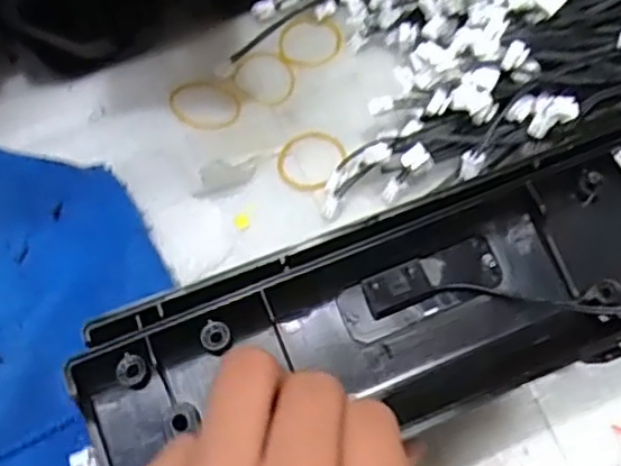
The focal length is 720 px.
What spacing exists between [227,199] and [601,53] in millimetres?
168

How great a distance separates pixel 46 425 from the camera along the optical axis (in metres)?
0.28

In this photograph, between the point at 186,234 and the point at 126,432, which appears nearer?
the point at 126,432

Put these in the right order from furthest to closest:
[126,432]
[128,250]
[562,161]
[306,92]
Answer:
1. [306,92]
2. [128,250]
3. [562,161]
4. [126,432]

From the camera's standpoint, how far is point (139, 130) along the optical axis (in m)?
0.33

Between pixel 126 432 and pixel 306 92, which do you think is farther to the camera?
pixel 306 92

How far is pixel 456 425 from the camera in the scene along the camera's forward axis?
0.27 m

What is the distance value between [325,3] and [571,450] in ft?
0.75

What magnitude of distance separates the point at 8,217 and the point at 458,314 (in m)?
0.19

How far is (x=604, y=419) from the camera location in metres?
0.27

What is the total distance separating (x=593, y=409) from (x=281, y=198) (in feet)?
0.50

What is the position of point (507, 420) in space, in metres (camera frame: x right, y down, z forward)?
(0.075, 0.072, 0.273)

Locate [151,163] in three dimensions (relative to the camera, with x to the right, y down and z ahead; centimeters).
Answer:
(-7.1, -3.1, 32.2)

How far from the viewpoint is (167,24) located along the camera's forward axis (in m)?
0.34

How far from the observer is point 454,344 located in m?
0.25

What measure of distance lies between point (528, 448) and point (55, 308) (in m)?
0.20

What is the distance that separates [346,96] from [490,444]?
166 millimetres

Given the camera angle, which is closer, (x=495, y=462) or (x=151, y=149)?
(x=495, y=462)

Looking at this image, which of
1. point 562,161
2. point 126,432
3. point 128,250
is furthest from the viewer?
point 128,250

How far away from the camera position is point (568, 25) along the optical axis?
28.9 centimetres

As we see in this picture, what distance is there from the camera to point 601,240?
0.27 metres

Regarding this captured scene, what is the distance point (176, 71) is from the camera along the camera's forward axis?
0.34m

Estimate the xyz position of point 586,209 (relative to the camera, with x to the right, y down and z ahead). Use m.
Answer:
(0.105, -0.009, 0.269)
